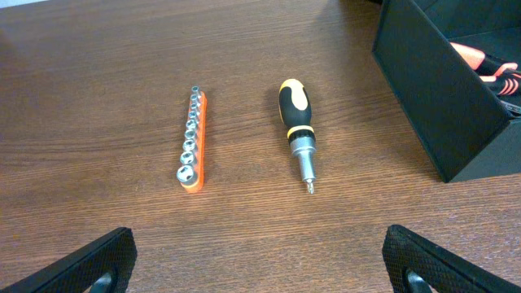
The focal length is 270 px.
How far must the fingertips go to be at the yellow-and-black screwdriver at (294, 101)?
0.174 meters

